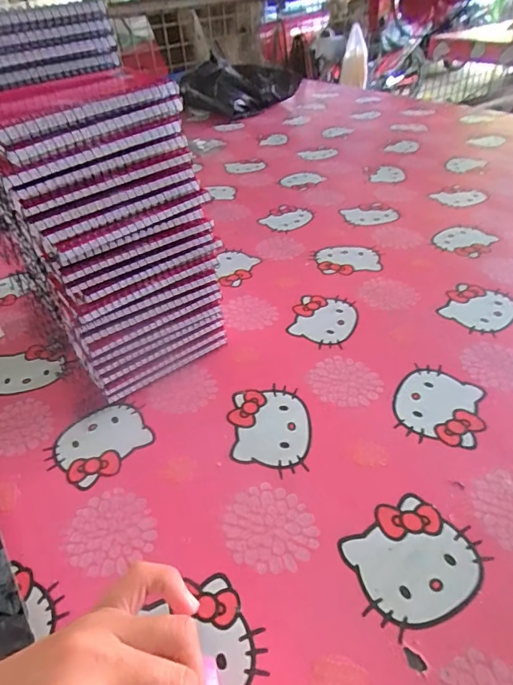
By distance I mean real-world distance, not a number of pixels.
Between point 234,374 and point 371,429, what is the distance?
0.139 m

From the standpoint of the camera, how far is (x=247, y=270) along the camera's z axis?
1.926 ft

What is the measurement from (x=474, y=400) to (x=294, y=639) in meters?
0.246

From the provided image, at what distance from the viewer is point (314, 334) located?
476 millimetres

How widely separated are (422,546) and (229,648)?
140mm

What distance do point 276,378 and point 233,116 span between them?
0.933 meters

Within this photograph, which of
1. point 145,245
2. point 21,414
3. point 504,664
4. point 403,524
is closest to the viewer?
point 504,664

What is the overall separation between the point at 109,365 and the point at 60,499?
0.378ft

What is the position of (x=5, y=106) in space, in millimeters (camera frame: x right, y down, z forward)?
(-193, -181, 348)

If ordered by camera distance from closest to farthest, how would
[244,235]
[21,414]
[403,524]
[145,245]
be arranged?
[403,524], [145,245], [21,414], [244,235]

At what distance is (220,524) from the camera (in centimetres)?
32.0

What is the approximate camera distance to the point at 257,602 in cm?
27.8

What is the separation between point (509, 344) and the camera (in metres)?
0.446

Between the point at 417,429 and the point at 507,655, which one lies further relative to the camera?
the point at 417,429

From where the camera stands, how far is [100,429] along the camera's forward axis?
396 mm

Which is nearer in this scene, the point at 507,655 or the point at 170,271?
the point at 507,655

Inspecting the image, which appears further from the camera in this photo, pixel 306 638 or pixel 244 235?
pixel 244 235

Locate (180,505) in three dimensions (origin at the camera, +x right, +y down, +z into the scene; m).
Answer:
(-0.057, 0.122, 0.333)

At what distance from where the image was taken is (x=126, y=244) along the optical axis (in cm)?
35.1

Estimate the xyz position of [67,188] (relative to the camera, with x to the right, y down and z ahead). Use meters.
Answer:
(-0.129, -0.105, 0.308)

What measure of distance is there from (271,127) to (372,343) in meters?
0.789

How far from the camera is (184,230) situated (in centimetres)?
37.8

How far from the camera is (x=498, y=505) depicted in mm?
319
